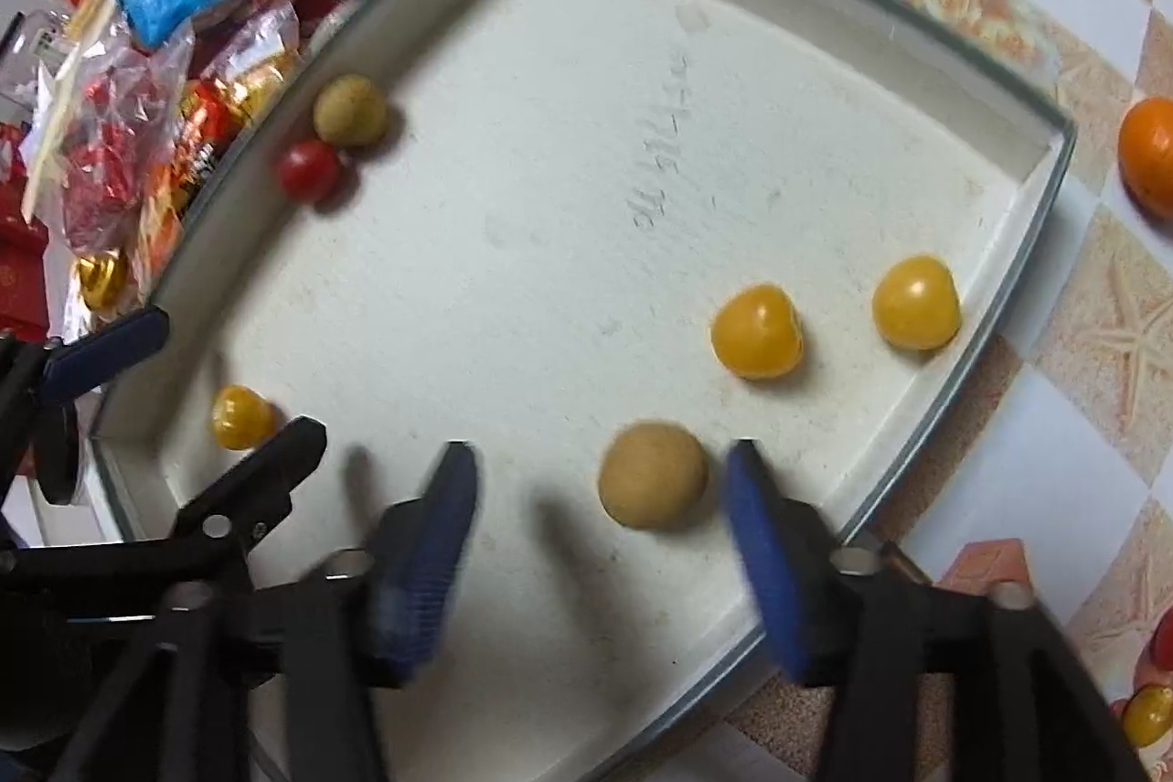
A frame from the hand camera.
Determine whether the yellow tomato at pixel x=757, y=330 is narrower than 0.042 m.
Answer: yes
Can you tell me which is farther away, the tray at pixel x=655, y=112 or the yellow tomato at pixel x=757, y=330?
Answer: the tray
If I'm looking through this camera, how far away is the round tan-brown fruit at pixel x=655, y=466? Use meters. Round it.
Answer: approx. 0.12 m
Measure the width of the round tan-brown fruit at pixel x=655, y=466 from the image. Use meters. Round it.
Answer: approx. 0.02 m
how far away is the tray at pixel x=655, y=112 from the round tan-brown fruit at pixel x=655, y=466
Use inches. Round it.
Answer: approx. 4 in
